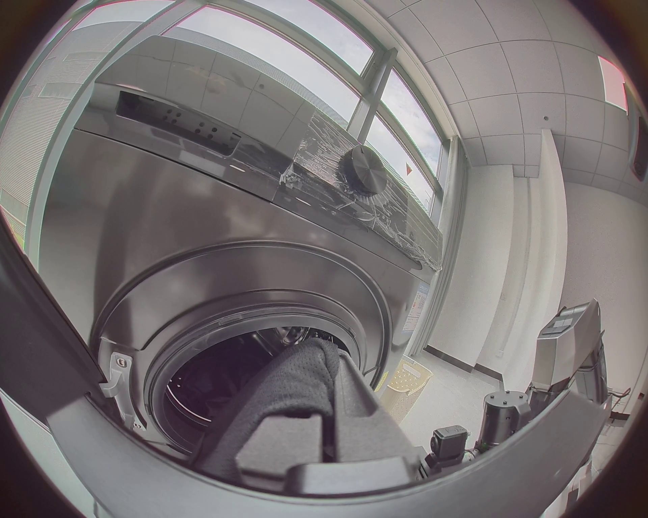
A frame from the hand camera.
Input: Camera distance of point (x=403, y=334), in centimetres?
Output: Point (x=403, y=334) lies at roughly 32.4 centimetres from the camera.
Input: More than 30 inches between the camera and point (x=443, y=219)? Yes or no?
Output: yes
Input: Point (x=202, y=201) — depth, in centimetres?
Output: Relative to the camera, point (x=202, y=201) sits at a depth of 11.5 centimetres.
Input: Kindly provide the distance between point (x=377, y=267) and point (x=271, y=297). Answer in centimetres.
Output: Measured point to point, point (x=377, y=267) and point (x=271, y=297) are 14.5 centimetres apart.
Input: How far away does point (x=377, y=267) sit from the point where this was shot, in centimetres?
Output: The z-distance from the camera to point (x=377, y=267) is 23.5 centimetres.
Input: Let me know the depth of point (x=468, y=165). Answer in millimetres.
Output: The z-distance from the camera to point (x=468, y=165) is 1968 millimetres.
